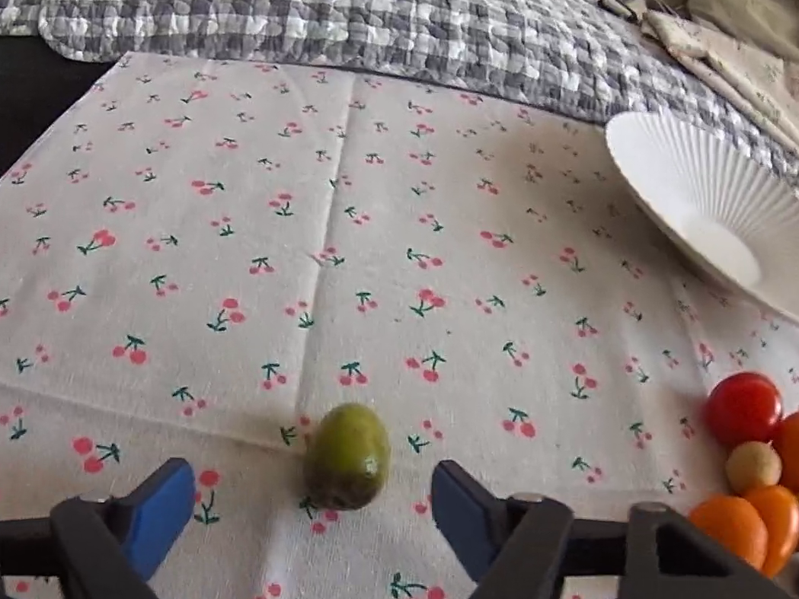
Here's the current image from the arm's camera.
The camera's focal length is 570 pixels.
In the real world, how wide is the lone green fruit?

27 millimeters.

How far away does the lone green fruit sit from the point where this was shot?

170 millimeters.

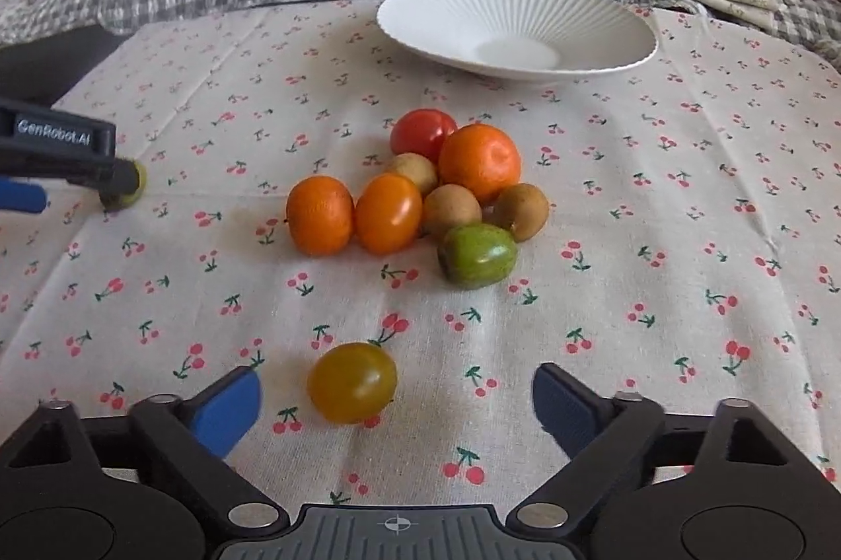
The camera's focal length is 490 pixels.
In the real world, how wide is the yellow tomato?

33 millimeters.

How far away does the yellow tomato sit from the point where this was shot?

165 millimeters.

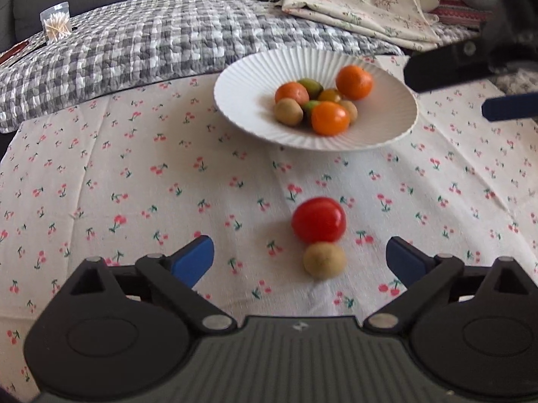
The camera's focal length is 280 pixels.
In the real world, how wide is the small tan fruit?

27 millimeters.

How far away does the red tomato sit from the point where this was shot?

186 millimeters.

